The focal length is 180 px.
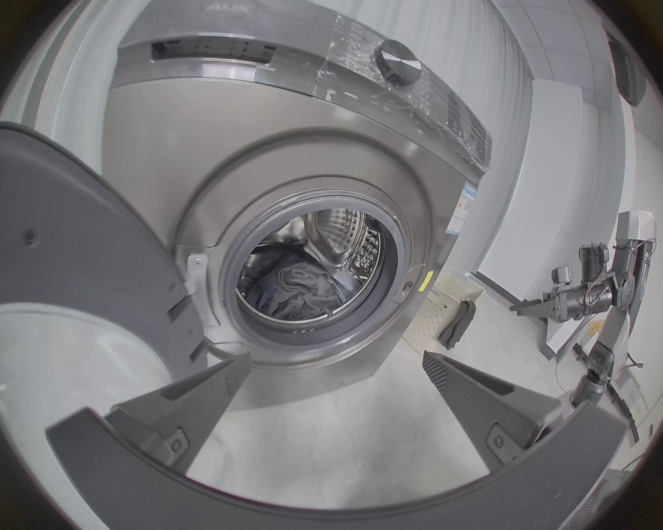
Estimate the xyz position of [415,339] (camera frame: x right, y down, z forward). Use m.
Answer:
(0.404, 0.364, 0.798)

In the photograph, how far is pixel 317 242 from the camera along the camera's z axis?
56.7 cm

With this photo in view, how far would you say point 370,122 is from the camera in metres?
0.166

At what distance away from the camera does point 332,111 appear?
0.485 feet

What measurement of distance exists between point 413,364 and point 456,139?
860 millimetres

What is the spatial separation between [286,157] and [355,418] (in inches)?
27.98

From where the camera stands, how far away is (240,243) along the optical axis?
0.633ft

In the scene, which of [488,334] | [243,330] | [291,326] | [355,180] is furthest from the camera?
[488,334]

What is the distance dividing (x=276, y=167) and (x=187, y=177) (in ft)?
0.292

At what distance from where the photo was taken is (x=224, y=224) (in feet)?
0.589

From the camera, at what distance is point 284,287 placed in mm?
457

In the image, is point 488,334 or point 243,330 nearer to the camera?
point 243,330

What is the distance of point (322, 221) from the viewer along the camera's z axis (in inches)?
21.57

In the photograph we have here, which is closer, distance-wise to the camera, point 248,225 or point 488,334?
point 248,225

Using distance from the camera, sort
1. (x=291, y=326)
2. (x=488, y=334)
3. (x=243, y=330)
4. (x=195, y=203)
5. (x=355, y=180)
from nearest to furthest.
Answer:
1. (x=195, y=203)
2. (x=355, y=180)
3. (x=243, y=330)
4. (x=291, y=326)
5. (x=488, y=334)

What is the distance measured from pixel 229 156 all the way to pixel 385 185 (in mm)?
193

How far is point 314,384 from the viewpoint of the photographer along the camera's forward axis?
0.465 meters

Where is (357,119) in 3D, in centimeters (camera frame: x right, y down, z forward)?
(2.7, -15.5, 16.0)

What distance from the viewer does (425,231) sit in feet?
1.012

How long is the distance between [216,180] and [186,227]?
6.1cm

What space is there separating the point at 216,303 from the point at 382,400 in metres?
0.664

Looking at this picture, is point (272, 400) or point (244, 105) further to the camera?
point (272, 400)

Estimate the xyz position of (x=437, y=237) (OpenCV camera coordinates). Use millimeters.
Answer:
(210, -54, 329)
